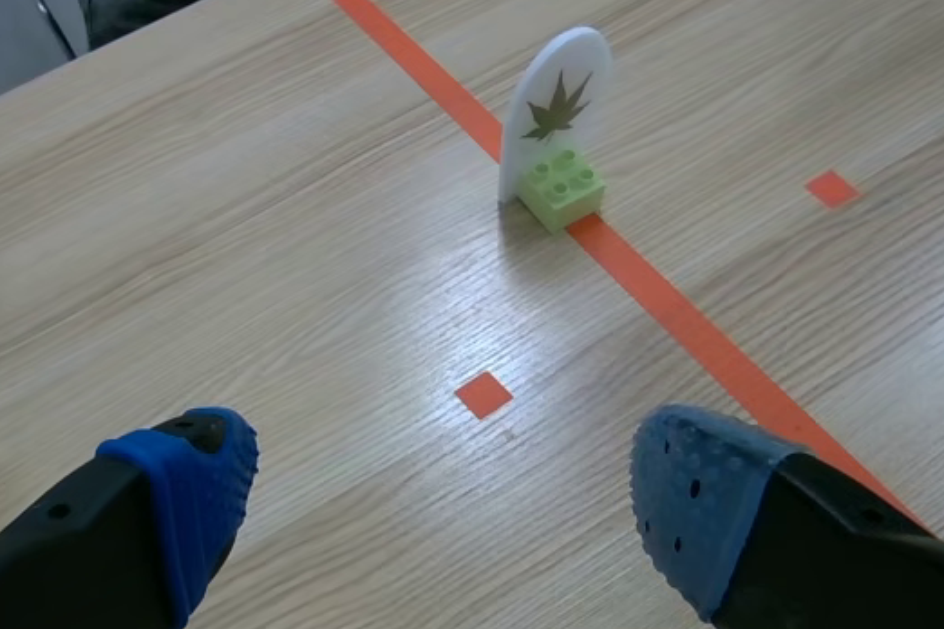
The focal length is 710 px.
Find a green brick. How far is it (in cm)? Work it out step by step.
Position in the image: (559, 188)
Endpoints: (534, 213), (591, 168)
Size in the image = sqrt((591 - 534)^2 + (213 - 168)^2) = 73 px
Physical size: about 3.6 cm
Distance = focal length * physical size / size in the image = 710 * 3.6 / 73 = 35.0 cm
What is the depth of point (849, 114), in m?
0.388
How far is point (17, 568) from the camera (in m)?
0.077
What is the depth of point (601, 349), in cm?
34.0
